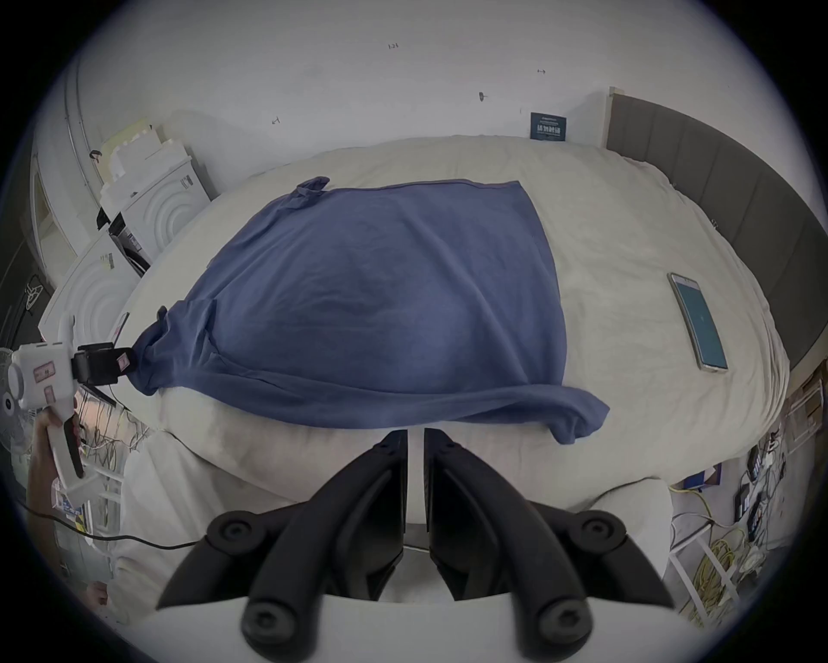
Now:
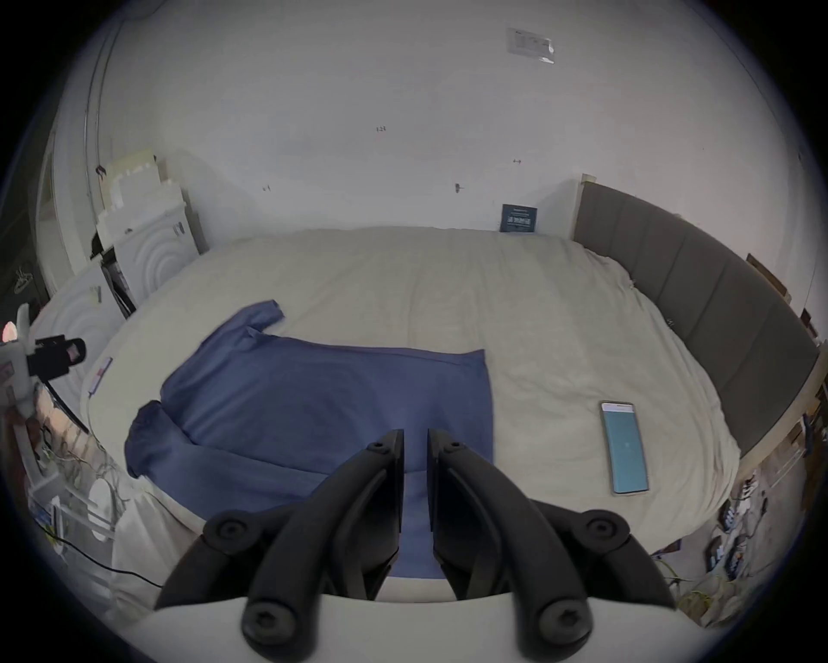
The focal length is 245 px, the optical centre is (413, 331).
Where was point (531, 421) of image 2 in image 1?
[609, 278]
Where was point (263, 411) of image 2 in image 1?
[298, 288]
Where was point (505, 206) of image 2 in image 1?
[533, 114]
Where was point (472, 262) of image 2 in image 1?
[509, 154]
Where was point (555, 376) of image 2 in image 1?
[620, 242]
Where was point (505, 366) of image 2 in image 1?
[568, 228]
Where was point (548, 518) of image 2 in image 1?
on the gripper
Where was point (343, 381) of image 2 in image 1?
[392, 245]
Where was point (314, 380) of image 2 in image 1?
[357, 249]
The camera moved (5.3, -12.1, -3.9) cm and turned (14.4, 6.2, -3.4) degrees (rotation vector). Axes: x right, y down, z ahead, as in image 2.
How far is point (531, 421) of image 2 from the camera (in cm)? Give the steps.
In image 1: (609, 278)
Lens distortion: too large to triangulate
Depth ≈ 32.0 cm
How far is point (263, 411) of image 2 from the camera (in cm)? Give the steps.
In image 1: (298, 288)
Lens distortion: too large to triangulate
Depth ≈ 33.5 cm
